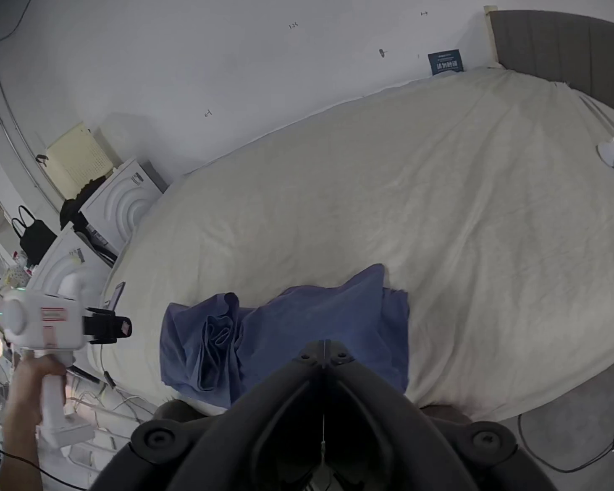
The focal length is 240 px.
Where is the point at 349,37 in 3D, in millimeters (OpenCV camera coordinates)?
(176, -971, 820)

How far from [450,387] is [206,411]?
38.9 cm

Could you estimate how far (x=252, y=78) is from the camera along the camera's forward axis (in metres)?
1.017

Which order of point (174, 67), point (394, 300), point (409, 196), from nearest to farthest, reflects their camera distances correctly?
point (394, 300) < point (409, 196) < point (174, 67)

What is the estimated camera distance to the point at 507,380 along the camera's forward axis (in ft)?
0.519

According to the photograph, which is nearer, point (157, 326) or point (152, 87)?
point (157, 326)

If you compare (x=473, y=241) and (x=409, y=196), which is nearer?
(x=473, y=241)

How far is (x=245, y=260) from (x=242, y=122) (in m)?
1.065

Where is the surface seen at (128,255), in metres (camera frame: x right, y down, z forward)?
(-0.808, 0.047, 0.890)

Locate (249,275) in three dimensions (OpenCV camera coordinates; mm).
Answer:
(-106, 54, 431)

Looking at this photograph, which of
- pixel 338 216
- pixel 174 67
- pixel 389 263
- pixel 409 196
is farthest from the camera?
pixel 174 67

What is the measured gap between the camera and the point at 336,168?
1.784 ft

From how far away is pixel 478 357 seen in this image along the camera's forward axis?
0.618ft

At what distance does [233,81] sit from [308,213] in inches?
41.34

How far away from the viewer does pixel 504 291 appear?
210 millimetres

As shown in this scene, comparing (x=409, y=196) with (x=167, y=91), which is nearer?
(x=409, y=196)

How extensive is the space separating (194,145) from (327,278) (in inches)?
55.70

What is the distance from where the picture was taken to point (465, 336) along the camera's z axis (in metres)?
0.207

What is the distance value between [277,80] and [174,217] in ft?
2.710

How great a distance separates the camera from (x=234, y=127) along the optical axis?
1.233 metres

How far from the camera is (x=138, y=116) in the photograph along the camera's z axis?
1.173 meters

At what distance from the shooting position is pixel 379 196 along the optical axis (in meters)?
0.415

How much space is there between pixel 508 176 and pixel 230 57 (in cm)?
128.7
